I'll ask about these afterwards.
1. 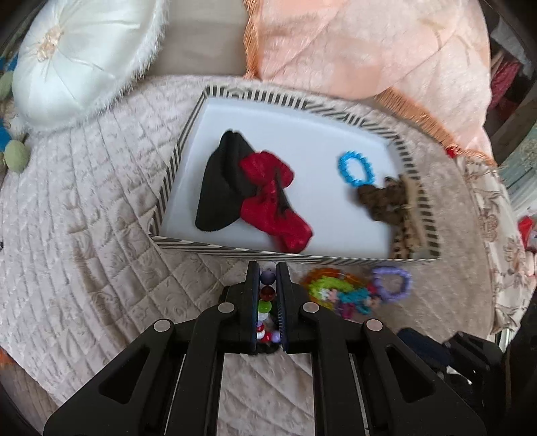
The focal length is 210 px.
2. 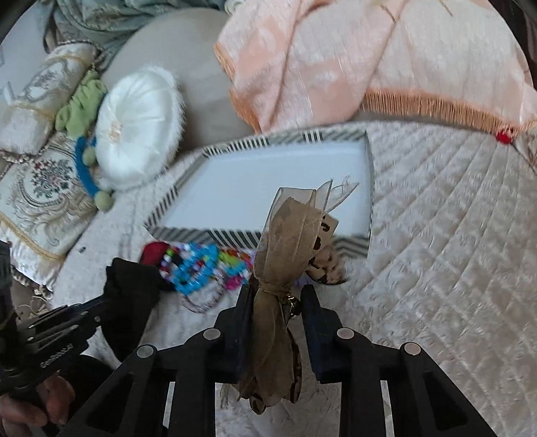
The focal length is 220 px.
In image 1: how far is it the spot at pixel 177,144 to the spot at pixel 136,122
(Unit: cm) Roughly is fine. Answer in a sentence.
The distance is about 14 cm.
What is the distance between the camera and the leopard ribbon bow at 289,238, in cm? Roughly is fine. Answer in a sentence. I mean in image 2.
It's roughly 11 cm from the lens.
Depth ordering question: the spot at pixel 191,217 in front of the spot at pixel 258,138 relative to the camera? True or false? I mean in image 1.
True.
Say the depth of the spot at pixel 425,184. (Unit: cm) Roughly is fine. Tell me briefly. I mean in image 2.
Somewhere near 25 cm.
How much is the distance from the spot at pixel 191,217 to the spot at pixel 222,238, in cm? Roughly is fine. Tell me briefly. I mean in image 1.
4 cm or so.
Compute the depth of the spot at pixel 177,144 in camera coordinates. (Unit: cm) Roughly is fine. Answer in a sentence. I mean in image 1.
Its depth is about 19 cm.
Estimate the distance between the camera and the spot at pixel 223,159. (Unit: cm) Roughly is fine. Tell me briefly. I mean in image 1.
About 19 cm from the camera.
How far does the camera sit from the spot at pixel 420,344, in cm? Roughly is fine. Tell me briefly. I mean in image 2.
Around 13 cm.
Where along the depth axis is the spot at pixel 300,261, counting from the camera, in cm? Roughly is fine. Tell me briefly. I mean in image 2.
Close to 10 cm.
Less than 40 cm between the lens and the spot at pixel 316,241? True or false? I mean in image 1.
True.
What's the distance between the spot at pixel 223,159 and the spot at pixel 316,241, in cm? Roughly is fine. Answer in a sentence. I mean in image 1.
That's roughly 12 cm.
